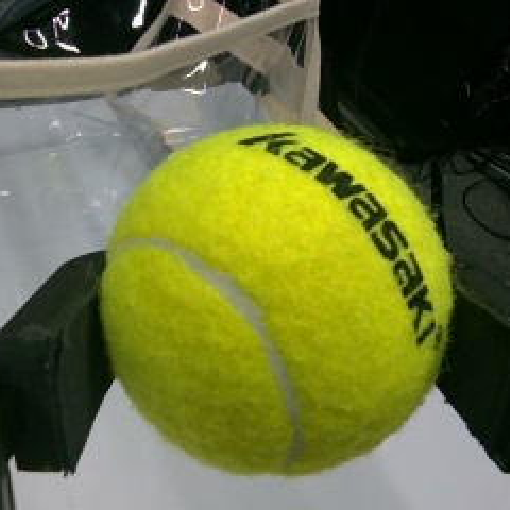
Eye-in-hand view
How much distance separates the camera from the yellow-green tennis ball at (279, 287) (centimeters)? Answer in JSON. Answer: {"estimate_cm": 7}
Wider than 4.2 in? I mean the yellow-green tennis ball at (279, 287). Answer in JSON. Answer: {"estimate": false}
